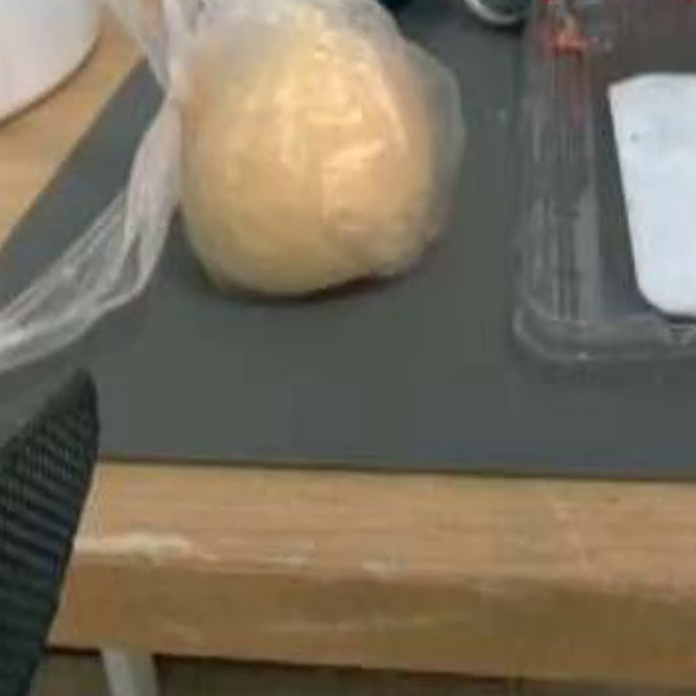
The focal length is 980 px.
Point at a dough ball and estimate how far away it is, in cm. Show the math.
Pixel: (313, 186)
Edge pixels: (184, 141), (453, 141)
Apparent size = 453 − 184 = 269 px
Physical size ≈ 7.9 cm
Distance = focal length × physical size / apparent size = 980 × 7.9 / 269 = 28.8 cm
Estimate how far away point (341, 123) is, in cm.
26.8
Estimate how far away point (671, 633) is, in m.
0.202
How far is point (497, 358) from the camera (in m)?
0.256
